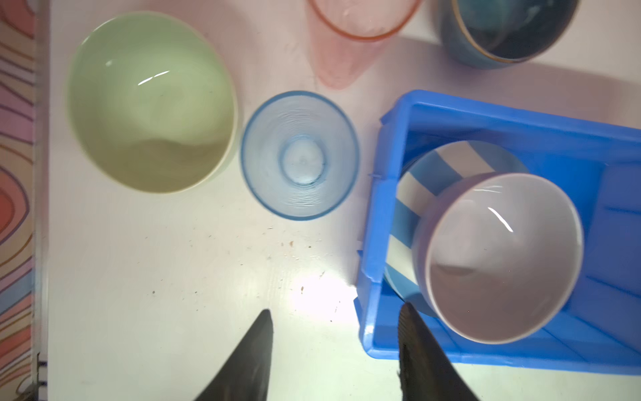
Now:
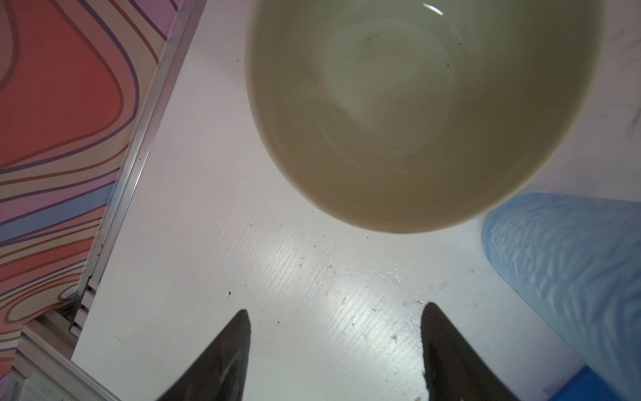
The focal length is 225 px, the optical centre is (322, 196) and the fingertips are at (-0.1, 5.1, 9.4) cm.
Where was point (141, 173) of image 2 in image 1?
[51, 256]
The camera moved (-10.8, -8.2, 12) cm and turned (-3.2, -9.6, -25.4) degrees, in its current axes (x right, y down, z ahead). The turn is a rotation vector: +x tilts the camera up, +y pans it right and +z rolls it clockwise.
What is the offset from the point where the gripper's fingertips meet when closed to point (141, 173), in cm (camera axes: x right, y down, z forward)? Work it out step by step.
Match in image 1: (51, 256)
Lens distortion: small, but non-square pixels can throw off triangulation
Depth by eye ~ 21.6 cm
Right of the camera ~ -17.4 cm
Down from the camera ~ -2.0 cm
Offset = (right, down, depth) - fingertips = (-17.4, -2.0, 21.6) - (-0.1, 5.1, 9.4) = (-17.3, -7.1, 12.2) cm
If I closed now, would that point be between the fingertips? no
